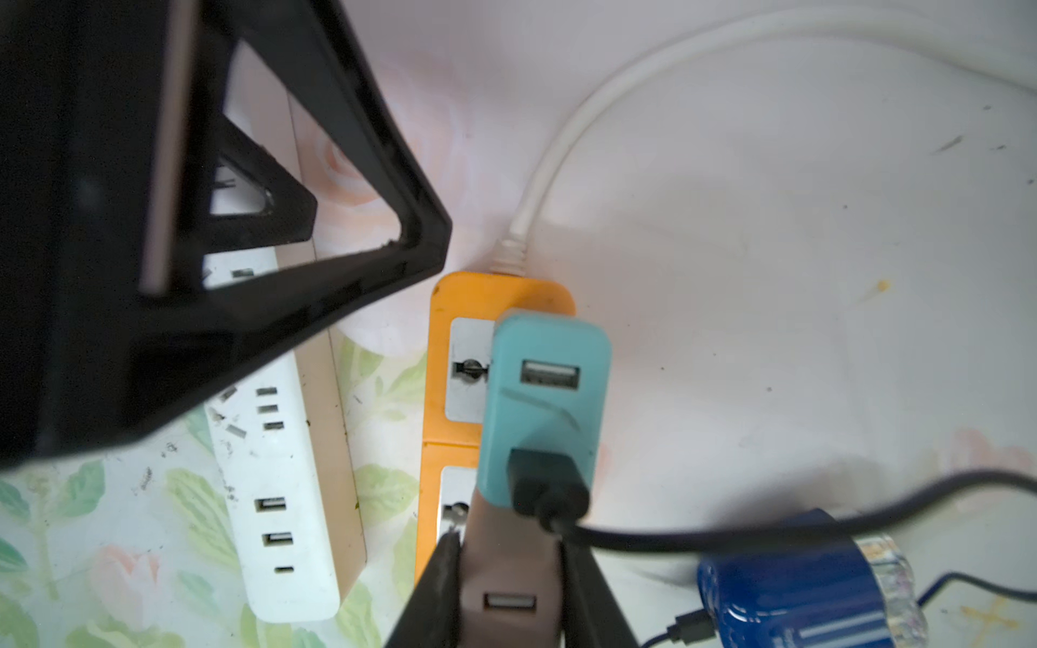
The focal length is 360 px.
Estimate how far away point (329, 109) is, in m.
0.065
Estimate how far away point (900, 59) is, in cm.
13.2
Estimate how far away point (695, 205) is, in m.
0.144
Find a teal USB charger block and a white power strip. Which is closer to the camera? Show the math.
Teal USB charger block: at (552, 352), depth: about 9.0 cm
White power strip: at (257, 414), depth: about 13.8 cm
Comparison: 9.0 < 13.8
Closer to the camera: teal USB charger block
